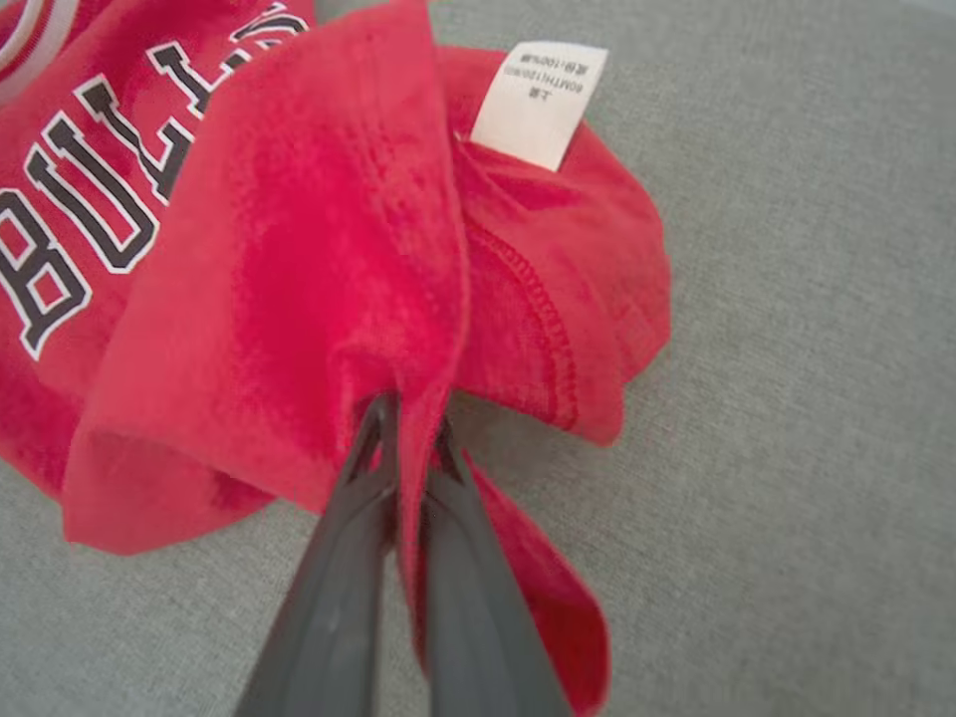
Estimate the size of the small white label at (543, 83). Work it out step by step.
True span ~ 3.1 cm
Endpoints: (513, 155), (561, 42)
Span in pixels = sqrt((561 - 513)**2 + (155 - 42)**2) = 123 px
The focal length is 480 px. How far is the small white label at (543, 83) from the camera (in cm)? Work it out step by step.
Depth = focal length * true span / span in pixels = 480 * 3.1 / 123 = 12.1 cm
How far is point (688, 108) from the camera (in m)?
0.169
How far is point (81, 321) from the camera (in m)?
0.158
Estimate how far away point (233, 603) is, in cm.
14.0
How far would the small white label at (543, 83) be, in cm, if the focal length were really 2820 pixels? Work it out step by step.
Depth = focal length * true span / span in pixels = 2820 * 3.1 / 123 = 71.1 cm
